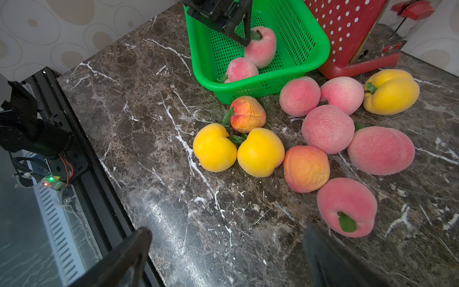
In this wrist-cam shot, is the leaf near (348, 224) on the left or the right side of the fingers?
right
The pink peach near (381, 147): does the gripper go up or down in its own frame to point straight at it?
down
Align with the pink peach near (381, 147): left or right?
right
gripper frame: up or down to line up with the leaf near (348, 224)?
down
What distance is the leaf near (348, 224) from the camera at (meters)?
0.212 m
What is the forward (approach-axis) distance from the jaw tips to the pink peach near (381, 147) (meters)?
0.155 m
